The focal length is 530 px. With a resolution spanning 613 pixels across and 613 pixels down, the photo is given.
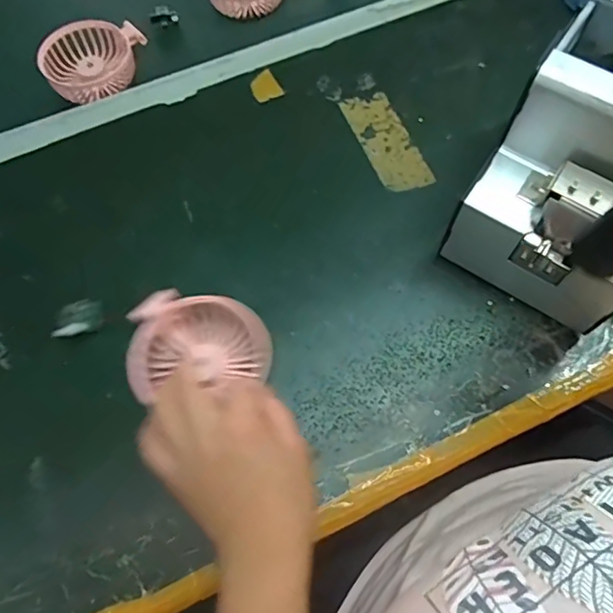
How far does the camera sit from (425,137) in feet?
1.544

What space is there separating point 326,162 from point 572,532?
33.4 cm

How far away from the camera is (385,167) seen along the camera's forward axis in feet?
1.512

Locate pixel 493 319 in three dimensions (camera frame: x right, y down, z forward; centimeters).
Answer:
(14.5, 1.0, 40.7)

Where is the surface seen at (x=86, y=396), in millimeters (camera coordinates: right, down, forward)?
(-161, 66, 386)

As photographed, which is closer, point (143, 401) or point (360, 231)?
point (143, 401)

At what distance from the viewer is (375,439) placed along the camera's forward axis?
37.4 centimetres

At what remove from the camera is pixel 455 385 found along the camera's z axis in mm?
387

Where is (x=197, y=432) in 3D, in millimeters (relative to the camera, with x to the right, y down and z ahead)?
(-66, 77, 319)

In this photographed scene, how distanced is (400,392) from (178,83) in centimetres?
36.2

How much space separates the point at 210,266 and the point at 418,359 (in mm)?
179

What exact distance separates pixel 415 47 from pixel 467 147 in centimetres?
13.2

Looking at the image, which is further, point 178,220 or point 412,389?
point 178,220

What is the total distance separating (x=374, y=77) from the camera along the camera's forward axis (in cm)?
49.9

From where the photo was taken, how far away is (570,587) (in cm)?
23.6

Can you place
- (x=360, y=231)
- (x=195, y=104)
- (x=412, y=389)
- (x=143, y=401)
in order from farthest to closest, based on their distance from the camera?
(x=195, y=104)
(x=360, y=231)
(x=412, y=389)
(x=143, y=401)

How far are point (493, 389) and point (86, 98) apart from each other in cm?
46.0

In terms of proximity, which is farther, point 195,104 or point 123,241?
point 195,104

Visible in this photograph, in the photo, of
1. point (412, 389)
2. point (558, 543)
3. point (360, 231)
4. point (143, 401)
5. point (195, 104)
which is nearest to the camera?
point (558, 543)

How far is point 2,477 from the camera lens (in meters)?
0.364

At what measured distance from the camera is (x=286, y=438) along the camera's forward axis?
13.03 inches

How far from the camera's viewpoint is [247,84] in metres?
0.498

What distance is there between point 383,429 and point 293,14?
1.530ft
